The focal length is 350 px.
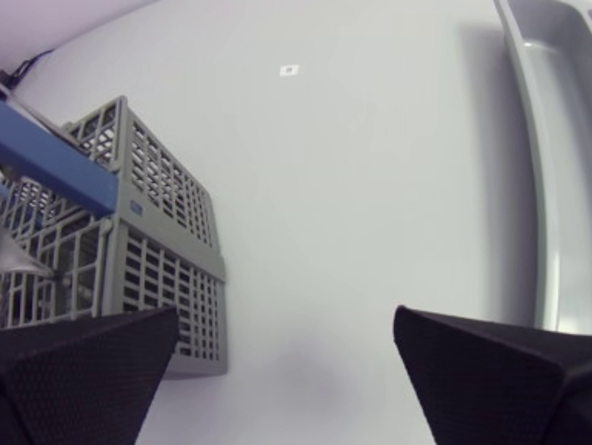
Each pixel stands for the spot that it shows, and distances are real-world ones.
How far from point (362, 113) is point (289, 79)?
8.5 centimetres

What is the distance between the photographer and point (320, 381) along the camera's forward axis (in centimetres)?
19.7

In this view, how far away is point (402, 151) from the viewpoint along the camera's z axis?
246 millimetres

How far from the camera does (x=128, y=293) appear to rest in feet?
0.456

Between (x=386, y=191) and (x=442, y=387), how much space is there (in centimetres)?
17.6

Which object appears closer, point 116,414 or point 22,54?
point 116,414

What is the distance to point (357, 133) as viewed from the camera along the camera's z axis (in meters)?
0.263

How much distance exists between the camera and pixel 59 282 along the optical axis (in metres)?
0.135

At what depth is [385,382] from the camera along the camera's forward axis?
0.186m

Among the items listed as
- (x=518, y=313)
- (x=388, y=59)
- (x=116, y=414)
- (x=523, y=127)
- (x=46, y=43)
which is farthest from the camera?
(x=46, y=43)

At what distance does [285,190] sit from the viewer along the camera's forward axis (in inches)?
10.25

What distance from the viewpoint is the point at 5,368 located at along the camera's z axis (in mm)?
33

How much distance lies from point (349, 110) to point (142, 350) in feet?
0.815

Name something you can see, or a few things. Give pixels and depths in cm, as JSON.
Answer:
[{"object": "basket", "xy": [159, 228], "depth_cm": 16.8}, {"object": "organizer", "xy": [582, 168], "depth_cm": 19.5}]

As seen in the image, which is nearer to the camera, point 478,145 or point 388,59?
point 478,145

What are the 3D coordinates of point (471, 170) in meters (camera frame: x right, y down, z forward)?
(0.124, -0.037, 0.224)

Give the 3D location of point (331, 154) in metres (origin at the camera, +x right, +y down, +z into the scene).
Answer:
(0.027, -0.051, 0.262)

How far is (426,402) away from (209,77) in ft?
1.184
